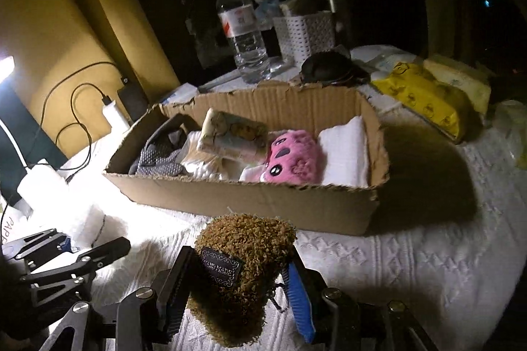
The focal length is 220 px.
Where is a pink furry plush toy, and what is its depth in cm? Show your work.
Location: (294, 160)
Edges: (270, 156), (320, 158)
Apparent span = sqrt((320 - 270)^2 + (158 - 156)^2) = 50 px
True span: about 4.5 cm
Distance from the camera = focal length * true span / apparent span = 220 * 4.5 / 50 = 19.8 cm
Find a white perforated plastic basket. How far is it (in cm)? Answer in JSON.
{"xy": [306, 35], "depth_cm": 33.4}
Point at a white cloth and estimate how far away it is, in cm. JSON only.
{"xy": [342, 143], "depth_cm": 18.1}
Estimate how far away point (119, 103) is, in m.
0.364
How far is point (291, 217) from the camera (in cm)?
16.5
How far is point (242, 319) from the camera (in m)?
0.096
